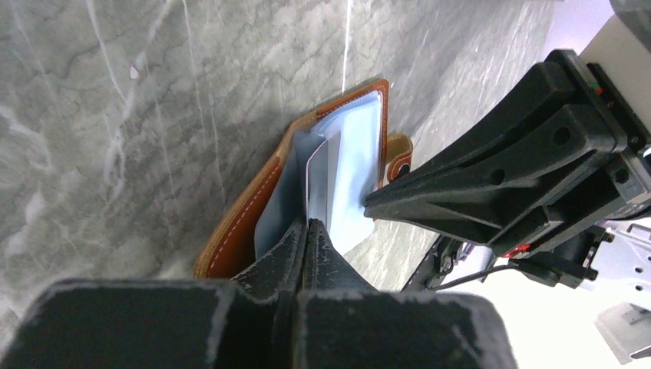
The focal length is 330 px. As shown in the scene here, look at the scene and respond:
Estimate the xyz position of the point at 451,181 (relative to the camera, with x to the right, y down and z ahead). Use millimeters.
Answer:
(68, -3, 178)

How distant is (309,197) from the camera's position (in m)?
0.164

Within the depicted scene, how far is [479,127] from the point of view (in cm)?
17.6

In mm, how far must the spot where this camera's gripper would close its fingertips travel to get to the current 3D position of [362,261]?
130

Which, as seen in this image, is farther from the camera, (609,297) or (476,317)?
(609,297)

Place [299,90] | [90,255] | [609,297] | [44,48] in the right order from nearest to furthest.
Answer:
[44,48] → [90,255] → [299,90] → [609,297]

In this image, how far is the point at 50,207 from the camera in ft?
0.304

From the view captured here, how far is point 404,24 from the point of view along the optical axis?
0.191 meters

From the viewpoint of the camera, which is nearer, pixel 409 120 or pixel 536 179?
pixel 536 179

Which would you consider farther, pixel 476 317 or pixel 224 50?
pixel 224 50

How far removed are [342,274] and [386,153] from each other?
0.464 ft

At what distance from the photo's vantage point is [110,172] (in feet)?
0.332

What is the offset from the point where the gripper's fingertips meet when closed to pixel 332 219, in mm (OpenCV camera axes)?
(10, 2, 44)

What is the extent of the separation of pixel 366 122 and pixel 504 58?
262 mm

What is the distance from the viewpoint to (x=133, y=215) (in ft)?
0.366

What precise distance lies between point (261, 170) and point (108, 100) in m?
0.065

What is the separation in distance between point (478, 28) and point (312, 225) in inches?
9.66

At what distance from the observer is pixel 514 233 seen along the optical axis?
18.8cm

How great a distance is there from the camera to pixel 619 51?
0.142 metres

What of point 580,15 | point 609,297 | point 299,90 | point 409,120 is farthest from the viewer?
point 580,15

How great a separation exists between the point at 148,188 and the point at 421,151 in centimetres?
21.6

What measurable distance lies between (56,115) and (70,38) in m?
0.020

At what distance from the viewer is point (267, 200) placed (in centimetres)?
14.9

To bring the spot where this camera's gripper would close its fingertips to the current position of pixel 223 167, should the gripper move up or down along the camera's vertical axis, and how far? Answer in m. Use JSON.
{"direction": "up", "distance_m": 0.025}

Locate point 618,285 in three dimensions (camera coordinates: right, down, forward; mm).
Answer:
(317, 107, 354)

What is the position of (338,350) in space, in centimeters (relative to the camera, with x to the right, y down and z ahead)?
(0.1, 1.5, 3.0)

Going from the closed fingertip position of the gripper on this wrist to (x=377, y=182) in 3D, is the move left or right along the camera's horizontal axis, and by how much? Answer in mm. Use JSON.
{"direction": "right", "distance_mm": 41}
